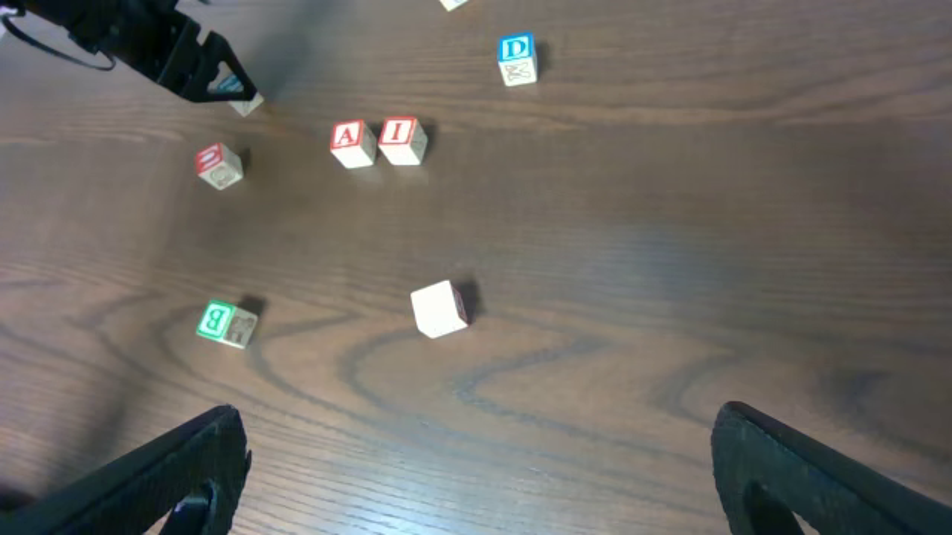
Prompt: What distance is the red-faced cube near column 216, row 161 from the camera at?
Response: Around 47.1 centimetres

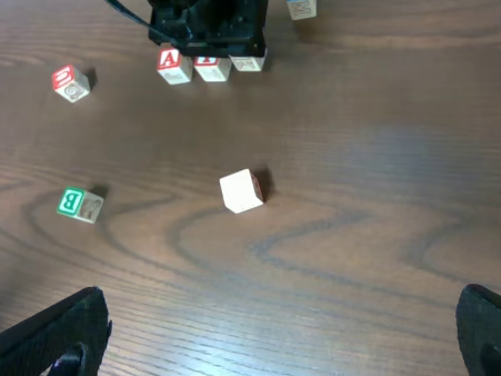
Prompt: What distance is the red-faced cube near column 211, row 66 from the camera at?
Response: Around 40.1 centimetres

